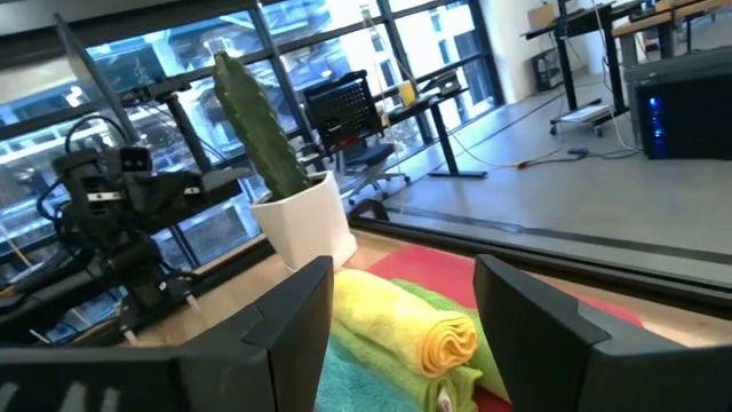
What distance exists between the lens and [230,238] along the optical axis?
3.316 meters

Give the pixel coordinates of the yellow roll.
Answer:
(394, 315)

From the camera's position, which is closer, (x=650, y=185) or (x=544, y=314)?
(x=544, y=314)

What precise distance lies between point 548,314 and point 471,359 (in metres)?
0.229

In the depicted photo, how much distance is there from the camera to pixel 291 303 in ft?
0.244

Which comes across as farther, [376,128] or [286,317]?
[376,128]

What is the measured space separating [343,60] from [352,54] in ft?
0.443

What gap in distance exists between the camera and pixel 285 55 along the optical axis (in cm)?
367.7

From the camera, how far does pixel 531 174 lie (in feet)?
9.175

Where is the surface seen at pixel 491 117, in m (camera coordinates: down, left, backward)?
(-1.199, -1.625, -4.939)

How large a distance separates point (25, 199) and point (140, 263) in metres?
3.150

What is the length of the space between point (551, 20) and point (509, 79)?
2.028 metres

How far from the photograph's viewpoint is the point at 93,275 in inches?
34.74

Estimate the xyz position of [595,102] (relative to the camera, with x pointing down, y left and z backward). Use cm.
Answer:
(-94.2, -203.0, -330.9)

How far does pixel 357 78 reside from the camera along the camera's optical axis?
2.386 meters

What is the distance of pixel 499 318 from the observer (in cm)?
8.8

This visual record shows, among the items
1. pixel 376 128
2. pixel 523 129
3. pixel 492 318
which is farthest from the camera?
pixel 523 129

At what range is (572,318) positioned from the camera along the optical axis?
6.7 centimetres
